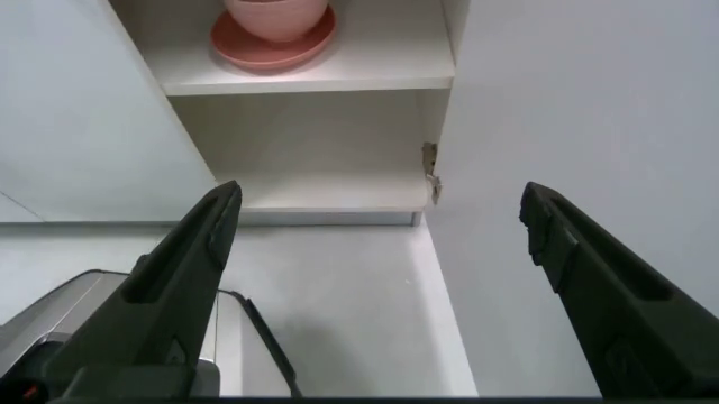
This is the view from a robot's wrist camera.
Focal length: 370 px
> How far away does pixel (x=685, y=312) sit from the point where this was shot?
0.070 m
> Can you tell me which is farther away, pixel (x=618, y=145) or pixel (x=431, y=137)?
pixel (x=431, y=137)
> Please compute the straight-line distance between pixel (x=35, y=47) and pixel (x=296, y=340).
0.567 m
> What's the depth to pixel (x=307, y=116)?
0.807 m
> Give the 3D distance separating pixel (x=618, y=145) and pixel (x=307, y=116).
0.674 m
